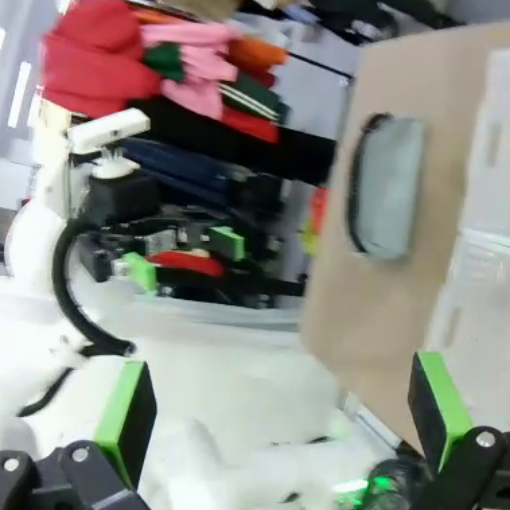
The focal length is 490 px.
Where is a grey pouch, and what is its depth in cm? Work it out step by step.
Pixel: (388, 152)
Opposite edges: (375, 257), (393, 115)
Apparent span = sqrt((393 - 375)**2 + (257 - 115)**2) = 143 px
True span ~ 20.7 cm
Distance = focal length * true span / apparent span = 490 * 20.7 / 143 = 70.9 cm
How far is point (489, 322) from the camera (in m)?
0.537
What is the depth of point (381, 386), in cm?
70.7
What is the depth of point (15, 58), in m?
4.638
